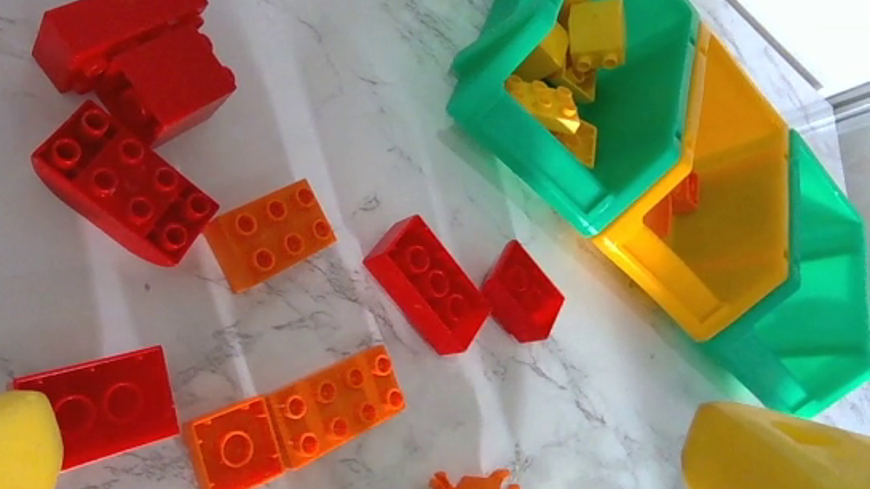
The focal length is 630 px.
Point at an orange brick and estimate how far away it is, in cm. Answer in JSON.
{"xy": [257, 240], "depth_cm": 25.6}
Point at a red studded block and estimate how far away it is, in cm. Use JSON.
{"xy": [101, 171], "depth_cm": 22.4}
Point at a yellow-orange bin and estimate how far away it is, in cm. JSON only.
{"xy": [719, 259], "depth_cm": 42.9}
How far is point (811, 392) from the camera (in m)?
0.444
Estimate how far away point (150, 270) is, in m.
0.248
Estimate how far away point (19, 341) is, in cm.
21.6
